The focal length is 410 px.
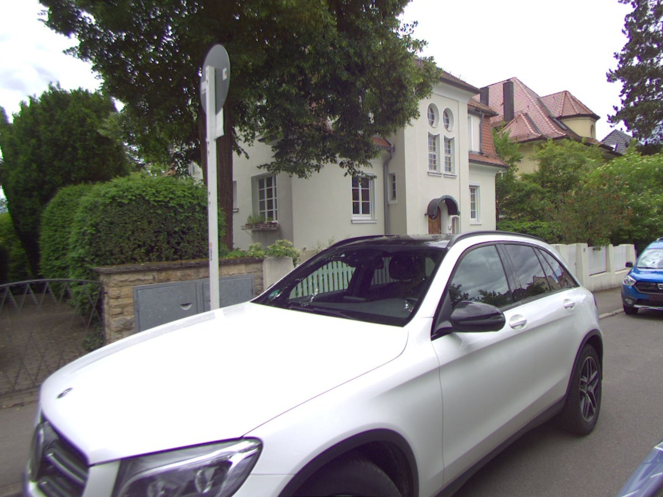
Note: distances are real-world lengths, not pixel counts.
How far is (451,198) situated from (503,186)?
777 cm

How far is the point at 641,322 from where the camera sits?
8286 millimetres

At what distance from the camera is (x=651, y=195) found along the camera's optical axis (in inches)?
679

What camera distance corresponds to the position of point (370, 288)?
390 centimetres

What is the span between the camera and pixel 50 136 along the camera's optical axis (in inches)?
500

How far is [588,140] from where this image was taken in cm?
2691

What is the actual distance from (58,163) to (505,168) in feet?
71.5

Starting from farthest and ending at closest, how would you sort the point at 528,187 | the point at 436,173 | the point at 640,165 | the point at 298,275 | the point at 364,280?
1. the point at 528,187
2. the point at 640,165
3. the point at 436,173
4. the point at 364,280
5. the point at 298,275

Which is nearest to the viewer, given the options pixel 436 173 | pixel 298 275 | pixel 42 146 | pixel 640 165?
pixel 298 275

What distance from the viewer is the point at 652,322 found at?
27.1 ft

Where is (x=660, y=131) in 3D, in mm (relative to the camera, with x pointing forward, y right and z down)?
(27022, 21957, -7505)

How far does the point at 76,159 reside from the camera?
505 inches

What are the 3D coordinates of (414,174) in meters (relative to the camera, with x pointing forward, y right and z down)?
(15.62, 3.20, -2.70)

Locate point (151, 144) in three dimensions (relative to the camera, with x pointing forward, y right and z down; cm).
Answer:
(1188, -518, -288)

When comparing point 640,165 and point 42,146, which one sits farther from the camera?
point 640,165

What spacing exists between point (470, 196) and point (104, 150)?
1423 centimetres

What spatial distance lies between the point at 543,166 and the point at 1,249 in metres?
26.1

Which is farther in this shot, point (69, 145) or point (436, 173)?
point (436, 173)

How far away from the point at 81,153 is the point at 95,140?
1.98 feet

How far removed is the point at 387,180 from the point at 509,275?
1345 centimetres

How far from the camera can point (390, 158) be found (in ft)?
51.9

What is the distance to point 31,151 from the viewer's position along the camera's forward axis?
40.6ft

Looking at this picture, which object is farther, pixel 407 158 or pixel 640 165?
pixel 640 165
